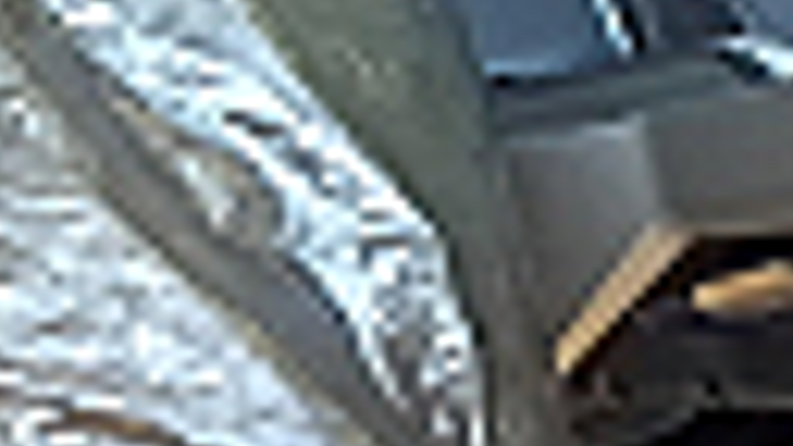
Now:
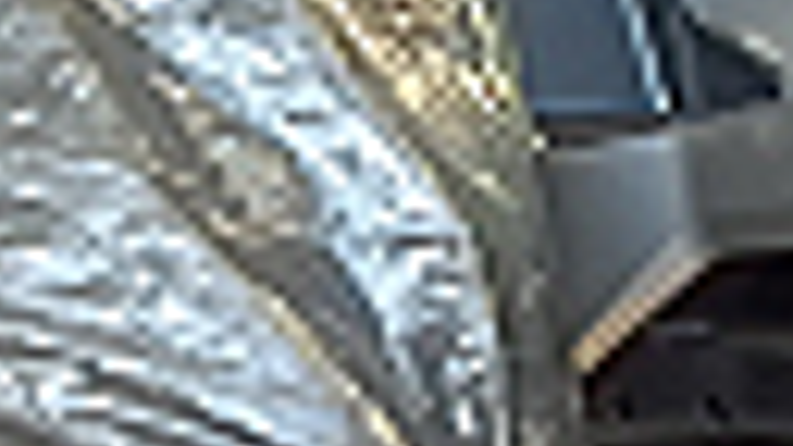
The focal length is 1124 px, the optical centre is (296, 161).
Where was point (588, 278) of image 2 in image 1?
[561, 264]
